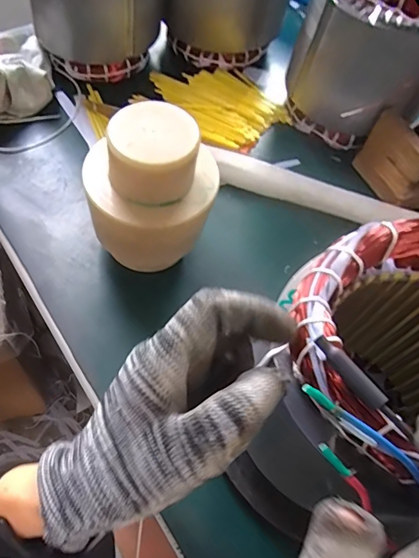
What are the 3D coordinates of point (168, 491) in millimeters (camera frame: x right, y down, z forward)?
(-17, 90, 169)

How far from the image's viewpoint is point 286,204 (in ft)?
1.655

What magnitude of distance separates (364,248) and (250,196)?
27.2cm

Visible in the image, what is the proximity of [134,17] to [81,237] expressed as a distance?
0.257 meters

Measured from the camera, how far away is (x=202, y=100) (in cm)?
55.9

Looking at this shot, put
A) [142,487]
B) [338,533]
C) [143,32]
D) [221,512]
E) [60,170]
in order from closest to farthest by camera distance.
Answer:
[338,533]
[142,487]
[221,512]
[60,170]
[143,32]

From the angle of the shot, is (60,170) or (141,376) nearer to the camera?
(141,376)

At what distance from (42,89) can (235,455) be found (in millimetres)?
488

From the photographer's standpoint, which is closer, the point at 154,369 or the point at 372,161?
the point at 154,369

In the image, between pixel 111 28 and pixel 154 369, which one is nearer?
pixel 154 369

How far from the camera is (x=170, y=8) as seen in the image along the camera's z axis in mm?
575

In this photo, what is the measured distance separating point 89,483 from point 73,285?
26.1 cm

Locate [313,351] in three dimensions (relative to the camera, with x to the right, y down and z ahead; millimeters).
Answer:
(48, 37, 214)

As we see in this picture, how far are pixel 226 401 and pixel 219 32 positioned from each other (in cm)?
52.8

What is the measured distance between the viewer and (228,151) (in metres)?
0.511

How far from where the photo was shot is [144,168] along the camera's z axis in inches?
13.13

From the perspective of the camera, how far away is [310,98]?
20.92 inches

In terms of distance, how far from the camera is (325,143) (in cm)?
55.7

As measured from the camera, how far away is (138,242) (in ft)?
1.200

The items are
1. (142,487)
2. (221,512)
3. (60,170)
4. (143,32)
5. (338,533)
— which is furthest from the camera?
(143,32)

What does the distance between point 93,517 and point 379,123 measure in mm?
478

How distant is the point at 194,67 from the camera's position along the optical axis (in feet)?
1.991

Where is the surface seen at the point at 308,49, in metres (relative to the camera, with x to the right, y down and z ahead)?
(0.092, -0.225, 0.505)
